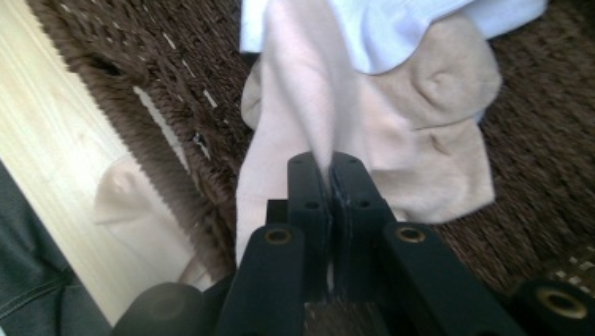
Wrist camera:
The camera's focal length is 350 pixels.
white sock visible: 1
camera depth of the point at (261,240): 70 millimeters
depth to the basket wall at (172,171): 153 millimeters
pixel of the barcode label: not visible
